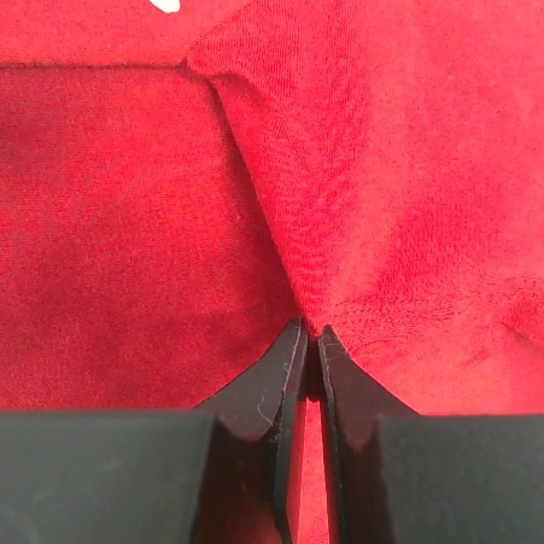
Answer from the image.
[request] Would moving the gripper 40 mm in its pointing direction leave it still before the red cloth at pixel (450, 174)? True or false?
[reply] true
[request] How far should the hand move laterally to line up with the red cloth in mm? Leave out the unit. Count right as positive.
[reply] 50
